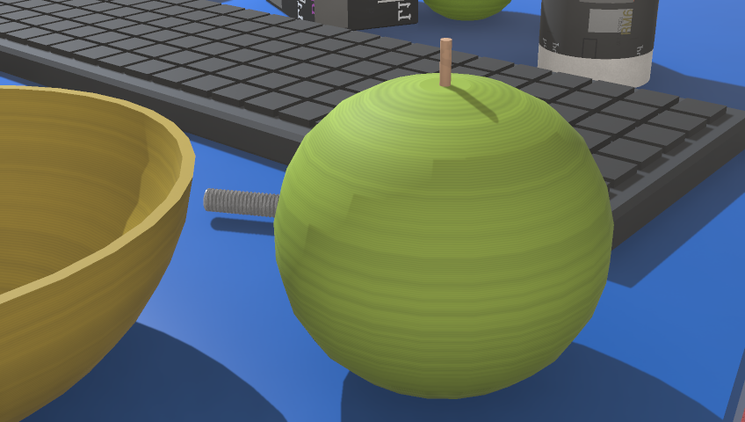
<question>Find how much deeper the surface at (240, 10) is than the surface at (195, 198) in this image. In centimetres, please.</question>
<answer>18.5 cm.</answer>
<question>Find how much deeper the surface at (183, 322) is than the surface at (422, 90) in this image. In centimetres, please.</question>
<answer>5.2 cm.</answer>
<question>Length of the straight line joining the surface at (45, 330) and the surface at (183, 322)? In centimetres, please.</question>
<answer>8.5 cm.</answer>
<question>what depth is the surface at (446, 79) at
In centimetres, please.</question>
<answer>21.0 cm.</answer>
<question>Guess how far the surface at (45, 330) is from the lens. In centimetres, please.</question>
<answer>17.7 cm.</answer>
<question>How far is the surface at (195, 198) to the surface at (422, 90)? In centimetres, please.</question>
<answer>14.7 cm.</answer>
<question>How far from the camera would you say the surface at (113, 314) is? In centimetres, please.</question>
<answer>19.4 cm.</answer>
